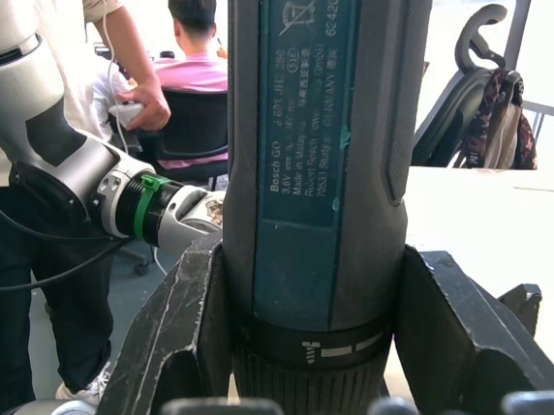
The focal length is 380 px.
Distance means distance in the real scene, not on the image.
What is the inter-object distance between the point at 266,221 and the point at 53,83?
26.6cm

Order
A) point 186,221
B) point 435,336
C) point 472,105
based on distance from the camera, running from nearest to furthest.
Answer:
point 435,336, point 186,221, point 472,105

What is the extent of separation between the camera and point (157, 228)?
0.281 meters

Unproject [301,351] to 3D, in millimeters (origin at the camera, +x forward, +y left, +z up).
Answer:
(76, -5, -29)

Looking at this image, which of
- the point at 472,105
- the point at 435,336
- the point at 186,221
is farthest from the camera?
the point at 472,105

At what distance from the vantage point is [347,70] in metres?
0.059

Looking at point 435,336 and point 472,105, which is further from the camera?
point 472,105

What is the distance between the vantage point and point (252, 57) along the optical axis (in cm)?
6.2

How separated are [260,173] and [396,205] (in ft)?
0.085

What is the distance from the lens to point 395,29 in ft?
0.191

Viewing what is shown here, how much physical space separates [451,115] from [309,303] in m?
0.864

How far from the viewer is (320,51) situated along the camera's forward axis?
0.059 meters

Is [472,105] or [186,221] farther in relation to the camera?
[472,105]

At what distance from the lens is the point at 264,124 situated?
2.53 inches

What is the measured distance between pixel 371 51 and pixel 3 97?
0.882 feet

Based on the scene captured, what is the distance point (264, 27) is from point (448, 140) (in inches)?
34.81

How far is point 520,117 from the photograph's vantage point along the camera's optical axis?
0.854m

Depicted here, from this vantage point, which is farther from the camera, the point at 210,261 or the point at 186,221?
the point at 186,221

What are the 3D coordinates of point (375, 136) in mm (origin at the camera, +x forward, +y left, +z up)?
(62, -16, 12)

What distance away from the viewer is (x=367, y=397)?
87mm

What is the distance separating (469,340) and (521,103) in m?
0.996

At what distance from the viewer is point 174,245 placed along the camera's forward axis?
27.8 centimetres

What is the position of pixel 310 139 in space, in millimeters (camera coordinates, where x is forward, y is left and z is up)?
(63, -6, 11)
